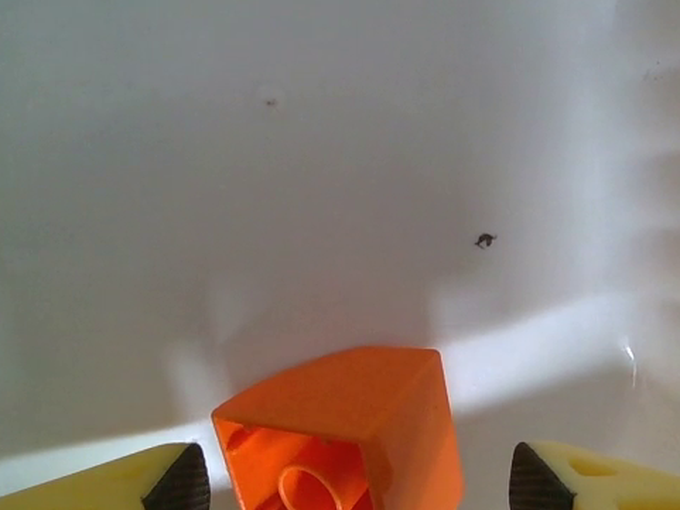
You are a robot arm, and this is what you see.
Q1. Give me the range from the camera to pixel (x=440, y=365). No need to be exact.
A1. Pixel (x=440, y=365) sits about 10 cm away.

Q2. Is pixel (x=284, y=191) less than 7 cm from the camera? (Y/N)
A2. N

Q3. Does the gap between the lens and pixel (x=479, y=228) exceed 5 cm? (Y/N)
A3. Y

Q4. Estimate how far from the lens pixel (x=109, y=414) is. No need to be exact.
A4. Roughly 10 cm from the viewpoint.

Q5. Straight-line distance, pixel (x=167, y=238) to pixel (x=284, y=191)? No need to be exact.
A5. Around 2 cm, point to point.

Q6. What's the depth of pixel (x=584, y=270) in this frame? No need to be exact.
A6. Close to 11 cm.

